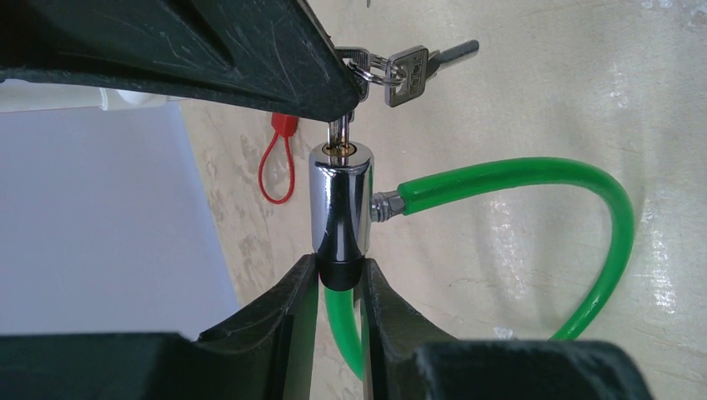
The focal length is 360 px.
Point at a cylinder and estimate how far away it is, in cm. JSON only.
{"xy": [339, 174], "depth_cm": 10.9}
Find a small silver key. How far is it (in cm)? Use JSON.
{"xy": [420, 64], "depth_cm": 11.6}
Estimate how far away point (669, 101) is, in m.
0.21
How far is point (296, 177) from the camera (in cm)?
46.7
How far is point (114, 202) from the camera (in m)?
0.59
